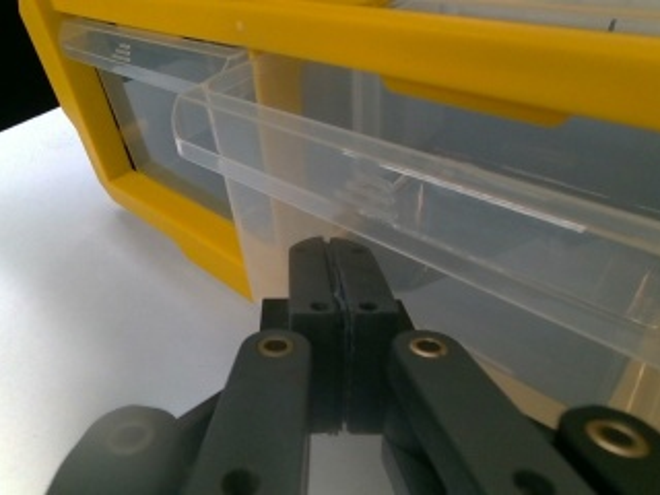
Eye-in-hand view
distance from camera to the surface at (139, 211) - 9 in
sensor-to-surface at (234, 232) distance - 8 in
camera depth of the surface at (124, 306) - 8 in
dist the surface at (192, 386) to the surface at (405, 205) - 5 in
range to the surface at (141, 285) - 8 in
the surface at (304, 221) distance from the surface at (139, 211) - 6 in
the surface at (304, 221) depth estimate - 5 in
